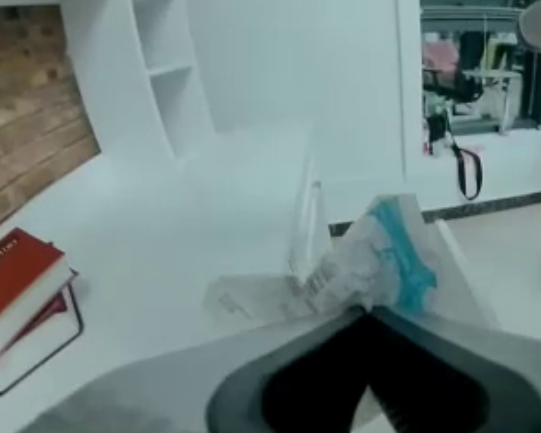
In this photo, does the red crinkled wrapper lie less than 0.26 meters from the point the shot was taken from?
red crinkled wrapper not visible
